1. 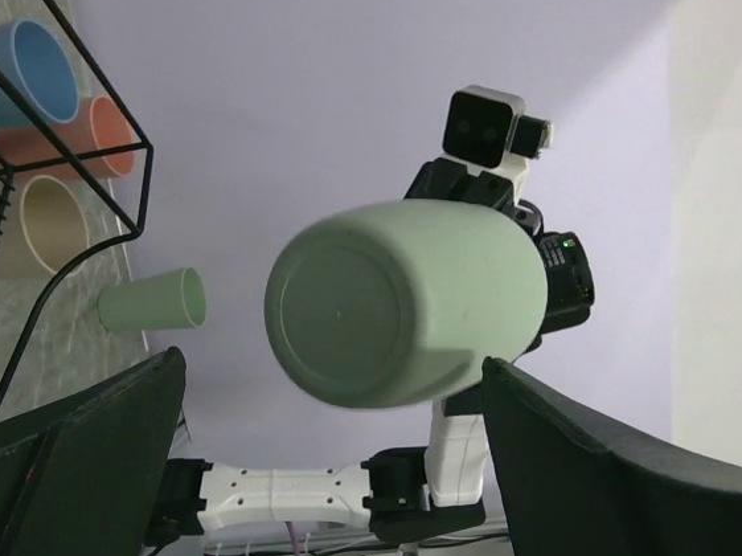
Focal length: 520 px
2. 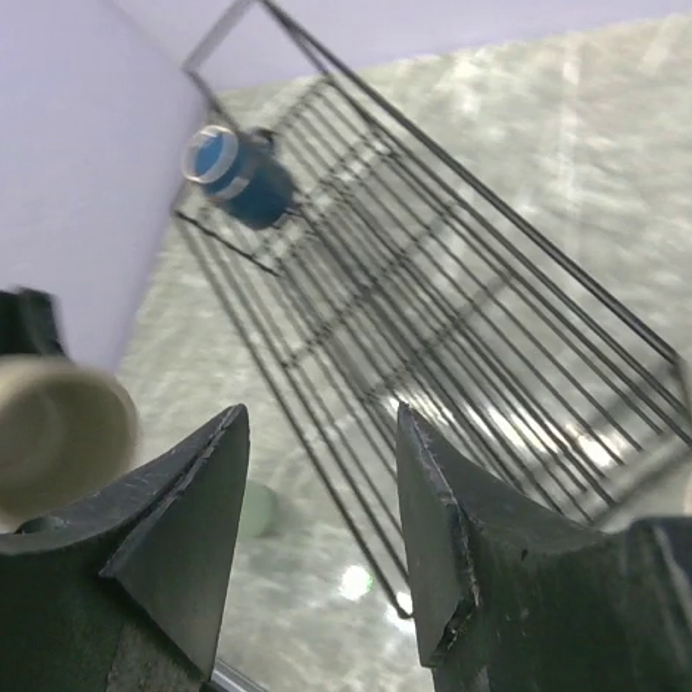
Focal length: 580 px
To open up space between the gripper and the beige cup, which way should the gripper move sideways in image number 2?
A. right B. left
A
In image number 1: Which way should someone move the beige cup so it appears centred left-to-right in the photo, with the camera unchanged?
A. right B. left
A
